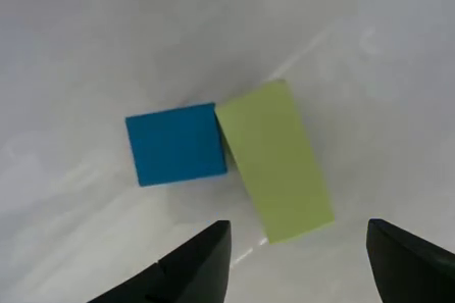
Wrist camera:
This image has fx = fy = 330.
[request] Which side of the yellow-green block @ 275,161, right or left from the camera's view, is farther from the darker blue block @ 177,145 for a hand to reach in?
[reply] Right.
[request] If the image were rotated 180 degrees, which side of the yellow-green block @ 275,161 would the darker blue block @ 177,145 be on, right or left?
[reply] Right.
